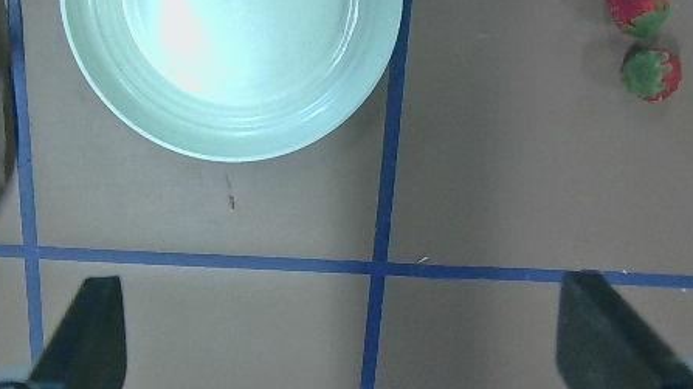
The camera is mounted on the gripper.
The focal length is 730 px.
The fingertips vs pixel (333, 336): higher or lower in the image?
higher
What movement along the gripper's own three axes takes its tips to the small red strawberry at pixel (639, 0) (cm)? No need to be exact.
right by 18 centimetres; up by 5 centimetres; forward by 27 centimetres
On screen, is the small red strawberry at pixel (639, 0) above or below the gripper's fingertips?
above
